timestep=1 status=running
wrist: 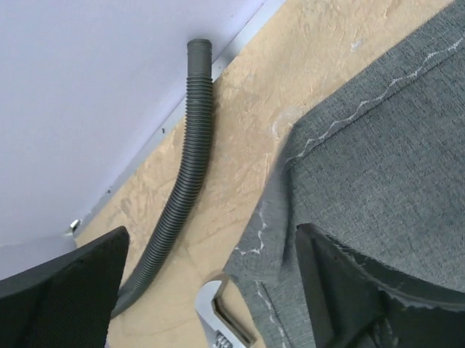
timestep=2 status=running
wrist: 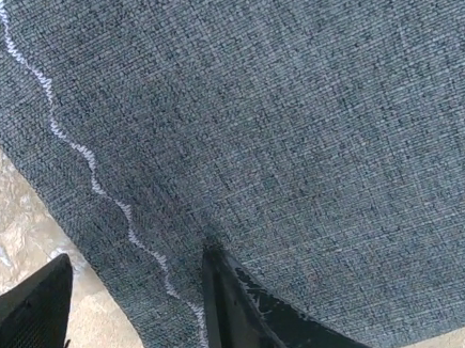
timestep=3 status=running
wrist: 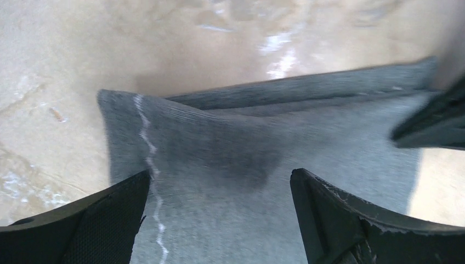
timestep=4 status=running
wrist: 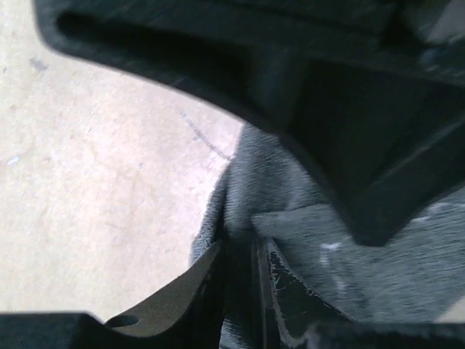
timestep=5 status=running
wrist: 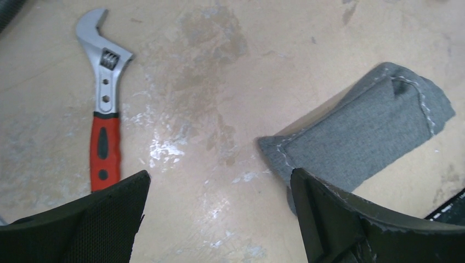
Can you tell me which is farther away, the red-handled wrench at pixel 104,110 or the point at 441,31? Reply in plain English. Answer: Depth comparison of the red-handled wrench at pixel 104,110 and the point at 441,31: the farther is the point at 441,31.
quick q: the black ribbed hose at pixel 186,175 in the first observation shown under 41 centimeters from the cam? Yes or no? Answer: Yes.
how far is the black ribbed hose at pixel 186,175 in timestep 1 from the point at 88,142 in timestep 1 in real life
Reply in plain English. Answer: Going straight from the point at 88,142 in timestep 1 to the black ribbed hose at pixel 186,175 in timestep 1 covers 14 centimeters.
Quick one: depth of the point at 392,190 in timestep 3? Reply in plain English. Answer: The distance from the camera to the point at 392,190 in timestep 3 is 22 centimeters.
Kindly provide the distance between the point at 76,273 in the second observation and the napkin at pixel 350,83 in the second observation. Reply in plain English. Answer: The segment joining the point at 76,273 in the second observation and the napkin at pixel 350,83 in the second observation has a length of 11 centimeters.
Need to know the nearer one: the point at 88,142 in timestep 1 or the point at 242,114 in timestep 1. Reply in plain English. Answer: In the comparison between the point at 88,142 in timestep 1 and the point at 242,114 in timestep 1, the closer to the camera is the point at 242,114 in timestep 1.
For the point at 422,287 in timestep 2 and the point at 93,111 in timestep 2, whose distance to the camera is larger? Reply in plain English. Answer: Checking the point at 422,287 in timestep 2 against the point at 93,111 in timestep 2, the farther from the camera turns out to be the point at 422,287 in timestep 2.
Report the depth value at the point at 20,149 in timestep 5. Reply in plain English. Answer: From the lens, the point at 20,149 in timestep 5 is about 29 centimeters away.
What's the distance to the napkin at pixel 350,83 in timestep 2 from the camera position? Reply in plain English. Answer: The picture puts the napkin at pixel 350,83 in timestep 2 at a depth of 13 centimeters.
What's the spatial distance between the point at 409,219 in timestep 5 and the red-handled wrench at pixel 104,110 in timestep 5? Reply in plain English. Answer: The Euclidean distance from the point at 409,219 in timestep 5 to the red-handled wrench at pixel 104,110 in timestep 5 measures 31 centimeters.
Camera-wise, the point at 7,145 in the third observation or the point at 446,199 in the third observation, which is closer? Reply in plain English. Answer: Comparing the point at 7,145 in the third observation and the point at 446,199 in the third observation, the smaller distance from the camera belongs to the point at 7,145 in the third observation.
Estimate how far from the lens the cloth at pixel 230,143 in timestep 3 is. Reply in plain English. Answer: From the look of it, the cloth at pixel 230,143 in timestep 3 is 16 centimeters from the camera.
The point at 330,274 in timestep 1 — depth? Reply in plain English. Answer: From the look of it, the point at 330,274 in timestep 1 is 11 centimeters from the camera.
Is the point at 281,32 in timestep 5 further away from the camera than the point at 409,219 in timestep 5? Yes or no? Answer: Yes.
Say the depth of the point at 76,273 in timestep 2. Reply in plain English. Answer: From where the picture was taken, the point at 76,273 in timestep 2 is about 15 centimeters away.
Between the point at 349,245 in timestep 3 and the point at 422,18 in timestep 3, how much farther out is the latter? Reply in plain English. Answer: Taking the point at 349,245 in timestep 3 as the reference, the point at 422,18 in timestep 3 is farther away by 9 centimeters.
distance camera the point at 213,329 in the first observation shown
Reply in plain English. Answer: Relative to the camera, the point at 213,329 in the first observation shown sits at a depth of 29 centimeters.
